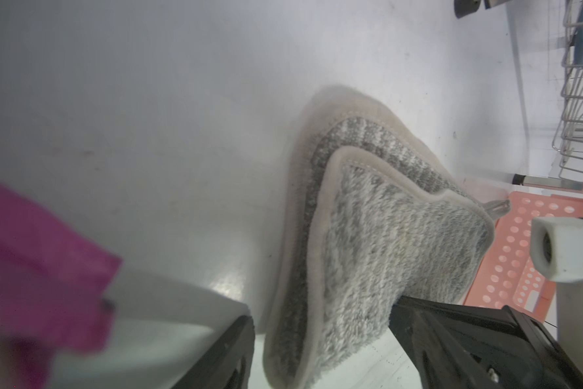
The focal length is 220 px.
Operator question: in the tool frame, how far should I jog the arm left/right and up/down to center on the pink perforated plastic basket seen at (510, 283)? right: 23.9 centimetres / down: 12.8 centimetres
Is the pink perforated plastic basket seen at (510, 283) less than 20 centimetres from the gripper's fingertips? no
